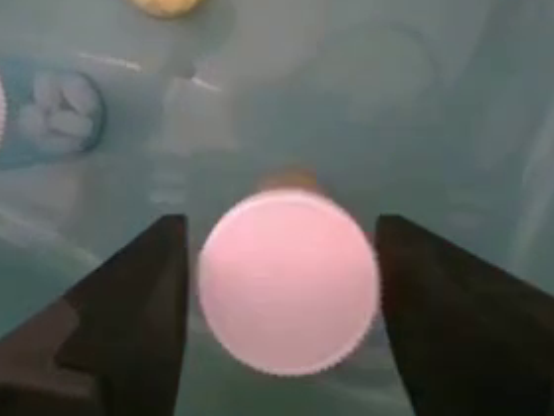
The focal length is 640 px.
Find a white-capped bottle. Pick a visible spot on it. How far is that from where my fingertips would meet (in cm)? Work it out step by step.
Where the fingertips would meet: pixel (286, 246), depth ≈ 11.0 cm
White-capped bottle: pixel (285, 282), depth ≈ 9.2 cm
Forward = object depth - fingertip depth = 9.2 - 11.0 = -1.8 cm
Right of the fingertips ≈ -0.2 cm
Down from the fingertips ≈ 0.2 cm
Total distance = √(forward² + right² + down²) = √((-1.8)² + (-0.2)² + 0.2²) = 1.8 cm
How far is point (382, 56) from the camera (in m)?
0.152
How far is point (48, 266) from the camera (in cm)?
15.8
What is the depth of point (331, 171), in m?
0.154
